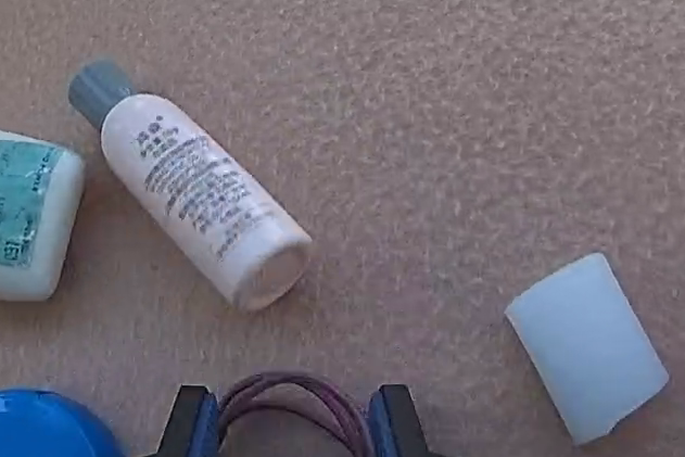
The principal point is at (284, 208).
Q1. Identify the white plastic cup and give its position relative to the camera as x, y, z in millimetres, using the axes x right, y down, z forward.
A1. (52, 22, 108)

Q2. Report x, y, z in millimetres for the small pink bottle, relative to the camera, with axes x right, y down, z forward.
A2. (-17, -7, 131)

